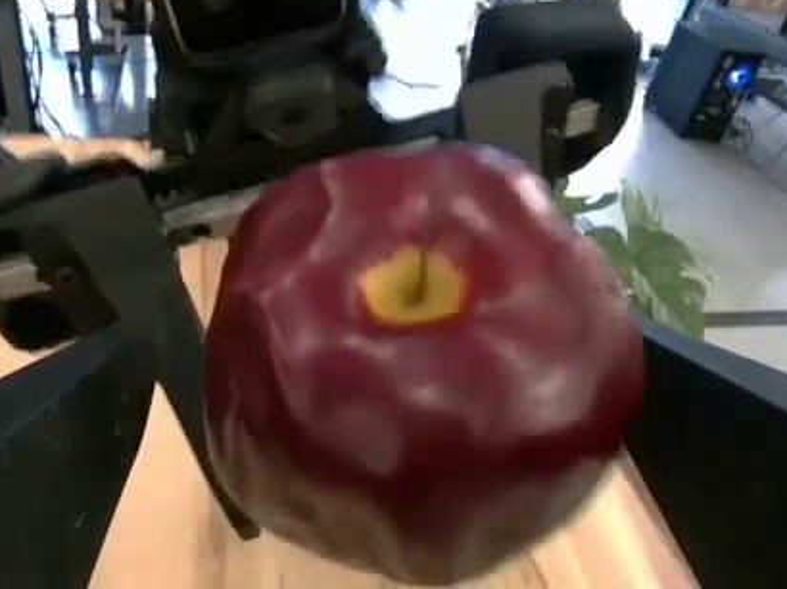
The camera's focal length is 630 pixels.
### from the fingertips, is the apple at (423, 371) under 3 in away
yes

